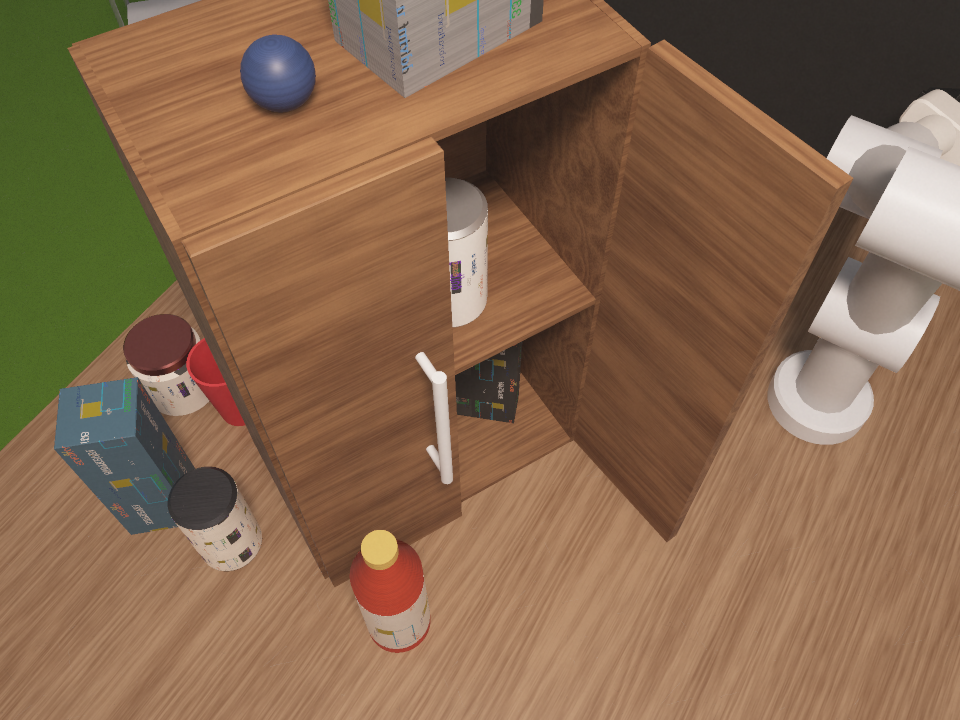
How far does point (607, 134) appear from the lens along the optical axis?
0.631 m

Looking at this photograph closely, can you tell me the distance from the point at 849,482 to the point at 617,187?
20.31 inches

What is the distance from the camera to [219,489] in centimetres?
83.3

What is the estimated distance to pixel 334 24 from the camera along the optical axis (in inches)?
21.23

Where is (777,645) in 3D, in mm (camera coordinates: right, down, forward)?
(299, 287, 871)

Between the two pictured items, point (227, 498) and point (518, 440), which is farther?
point (518, 440)

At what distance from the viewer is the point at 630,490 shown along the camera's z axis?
93.6 cm

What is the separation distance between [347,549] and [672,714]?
352 millimetres

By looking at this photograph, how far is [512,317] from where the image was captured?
0.760 m

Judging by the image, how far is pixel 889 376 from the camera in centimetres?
104.5

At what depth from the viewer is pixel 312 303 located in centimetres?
53.8

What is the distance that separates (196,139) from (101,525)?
0.590 meters

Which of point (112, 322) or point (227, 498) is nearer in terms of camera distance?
point (227, 498)

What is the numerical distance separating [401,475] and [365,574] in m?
0.097

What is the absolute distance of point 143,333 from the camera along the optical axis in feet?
3.145

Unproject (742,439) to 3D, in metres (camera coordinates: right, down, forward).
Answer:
(0.303, 0.092, 0.999)
